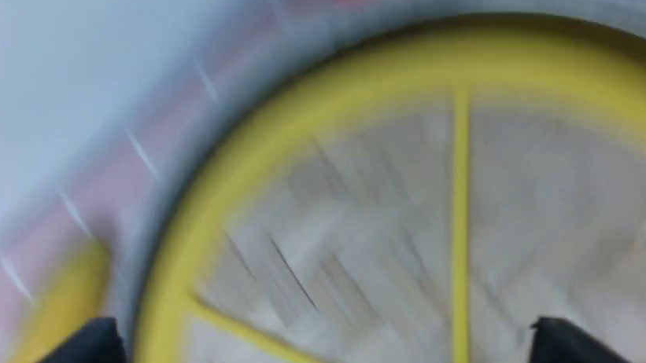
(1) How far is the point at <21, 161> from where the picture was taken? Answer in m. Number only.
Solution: 0.309
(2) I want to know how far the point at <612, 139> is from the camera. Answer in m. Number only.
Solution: 0.213
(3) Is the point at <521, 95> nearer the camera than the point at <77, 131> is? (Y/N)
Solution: Y
